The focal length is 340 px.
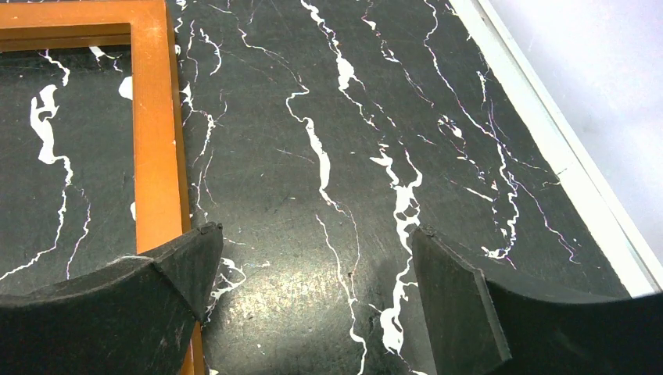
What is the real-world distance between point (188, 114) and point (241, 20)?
8.4 centimetres

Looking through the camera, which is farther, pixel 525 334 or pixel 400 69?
pixel 400 69

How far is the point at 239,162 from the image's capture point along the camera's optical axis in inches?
7.55

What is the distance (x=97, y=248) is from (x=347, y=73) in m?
0.178

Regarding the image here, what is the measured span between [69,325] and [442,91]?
23.4 centimetres

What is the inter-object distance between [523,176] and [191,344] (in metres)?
0.209

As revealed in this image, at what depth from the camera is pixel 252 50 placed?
225 mm

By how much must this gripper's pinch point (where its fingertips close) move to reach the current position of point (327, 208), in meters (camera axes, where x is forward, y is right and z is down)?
(0.039, 0.005, -0.008)

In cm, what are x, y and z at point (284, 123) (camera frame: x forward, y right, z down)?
(20.6, -2.9, -4.1)

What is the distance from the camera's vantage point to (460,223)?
7.77 inches

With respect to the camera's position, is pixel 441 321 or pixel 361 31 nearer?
pixel 441 321

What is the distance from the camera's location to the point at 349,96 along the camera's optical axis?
222 millimetres

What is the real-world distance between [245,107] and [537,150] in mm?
194

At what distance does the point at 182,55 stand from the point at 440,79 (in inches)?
6.88

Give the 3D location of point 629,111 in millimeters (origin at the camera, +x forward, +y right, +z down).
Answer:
(233, 207, -55)

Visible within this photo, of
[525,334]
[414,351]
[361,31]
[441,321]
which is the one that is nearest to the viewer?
[525,334]

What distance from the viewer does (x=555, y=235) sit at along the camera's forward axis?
0.203 metres

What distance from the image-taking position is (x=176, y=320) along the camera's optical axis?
0.342ft

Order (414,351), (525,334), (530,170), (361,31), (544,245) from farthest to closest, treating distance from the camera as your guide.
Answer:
(361,31) → (530,170) → (544,245) → (414,351) → (525,334)

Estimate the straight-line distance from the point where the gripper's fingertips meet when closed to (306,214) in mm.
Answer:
37

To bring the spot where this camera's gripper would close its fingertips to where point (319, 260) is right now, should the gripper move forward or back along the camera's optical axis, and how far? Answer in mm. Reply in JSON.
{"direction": "forward", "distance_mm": 27}

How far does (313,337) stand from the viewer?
16.1cm

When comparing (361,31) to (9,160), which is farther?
(361,31)

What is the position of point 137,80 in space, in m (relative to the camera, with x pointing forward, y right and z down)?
(0.178, -0.103, -0.059)

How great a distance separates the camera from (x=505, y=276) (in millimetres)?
86

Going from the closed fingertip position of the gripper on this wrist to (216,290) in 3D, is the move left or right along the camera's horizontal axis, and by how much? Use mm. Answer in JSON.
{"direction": "left", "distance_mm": 48}

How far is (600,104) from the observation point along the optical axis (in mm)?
250
